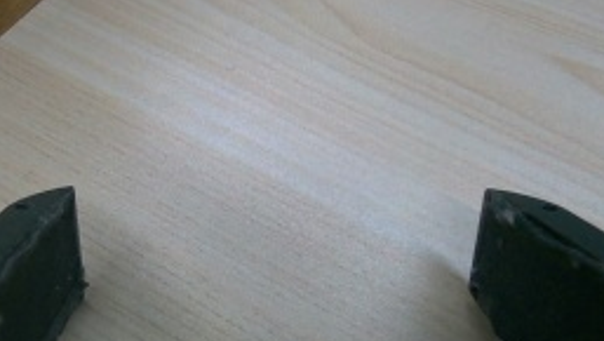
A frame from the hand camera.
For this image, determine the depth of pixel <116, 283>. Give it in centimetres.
9.8 cm

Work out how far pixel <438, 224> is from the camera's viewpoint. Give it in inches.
4.5 in

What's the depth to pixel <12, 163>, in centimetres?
10.8 cm

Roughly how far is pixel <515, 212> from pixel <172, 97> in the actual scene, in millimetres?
79 mm

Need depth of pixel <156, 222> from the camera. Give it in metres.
0.106 m

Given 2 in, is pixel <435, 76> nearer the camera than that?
No

